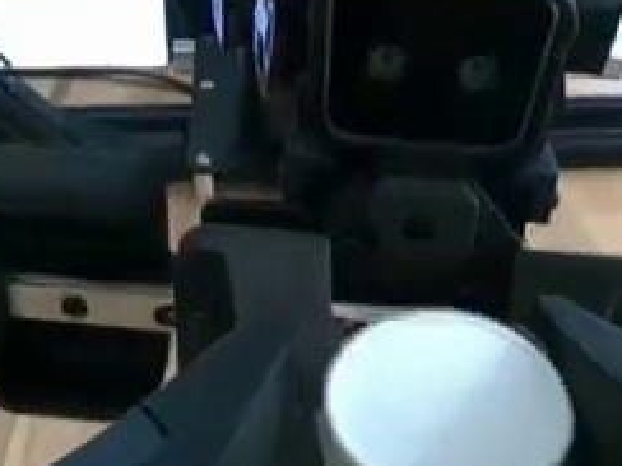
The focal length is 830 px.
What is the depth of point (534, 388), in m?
0.089
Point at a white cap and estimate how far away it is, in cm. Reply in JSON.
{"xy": [447, 401], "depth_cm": 8.7}
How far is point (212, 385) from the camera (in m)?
0.079
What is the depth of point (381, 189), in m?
0.162
